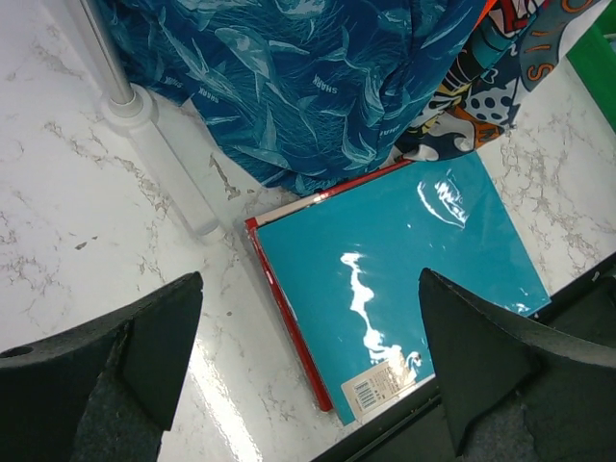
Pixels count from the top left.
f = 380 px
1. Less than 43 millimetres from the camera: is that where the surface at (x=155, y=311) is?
no
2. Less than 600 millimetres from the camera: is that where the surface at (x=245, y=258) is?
yes
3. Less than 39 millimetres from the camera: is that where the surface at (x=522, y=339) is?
no
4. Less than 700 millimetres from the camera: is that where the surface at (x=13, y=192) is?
yes
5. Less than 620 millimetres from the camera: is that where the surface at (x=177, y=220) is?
yes
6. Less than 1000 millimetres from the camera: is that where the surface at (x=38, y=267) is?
yes
